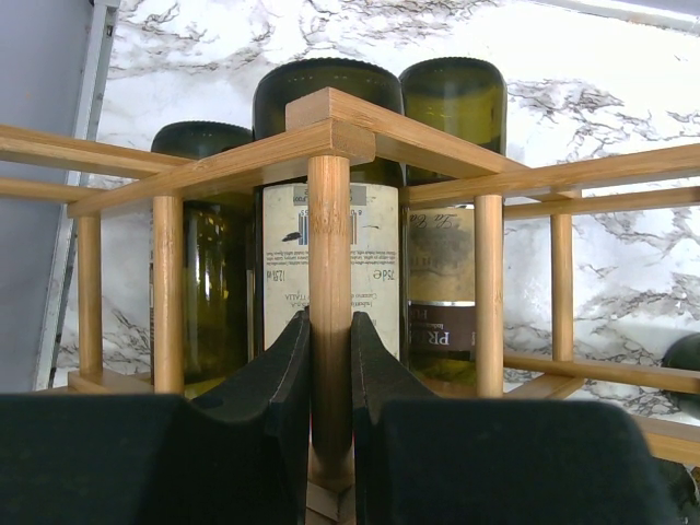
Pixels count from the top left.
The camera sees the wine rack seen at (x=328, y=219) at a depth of 13.0 cm.
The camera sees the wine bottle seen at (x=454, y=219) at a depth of 24.6 cm.
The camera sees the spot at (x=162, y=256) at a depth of 19.2 cm.
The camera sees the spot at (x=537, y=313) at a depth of 36.8 cm.
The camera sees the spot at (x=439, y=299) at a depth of 24.9 cm.
